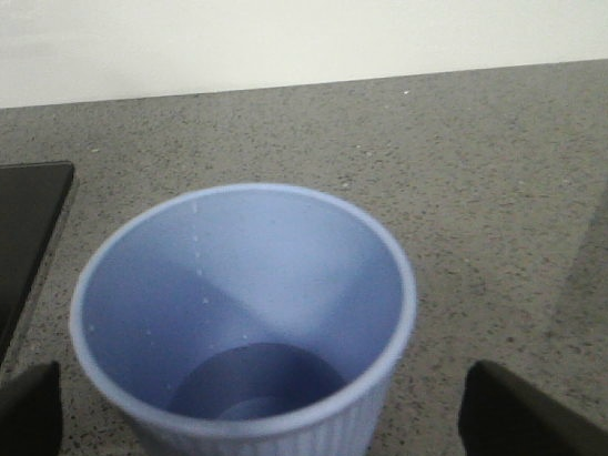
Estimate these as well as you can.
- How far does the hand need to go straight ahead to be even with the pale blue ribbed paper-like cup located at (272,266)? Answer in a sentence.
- The forward offset of the pale blue ribbed paper-like cup located at (272,266) from the gripper's fingertips along the gripper's pointing direction is 6.6 centimetres.
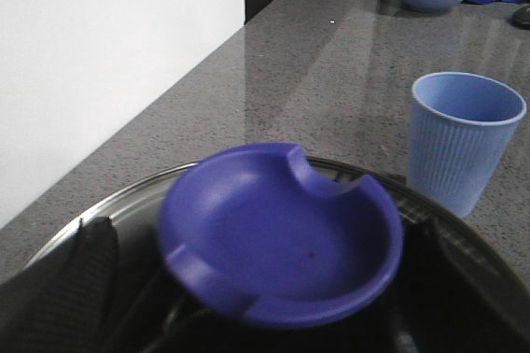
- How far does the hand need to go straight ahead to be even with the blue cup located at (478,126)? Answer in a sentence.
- The forward offset of the blue cup located at (478,126) from the gripper's fingertips along the gripper's pointing direction is 20.2 centimetres.
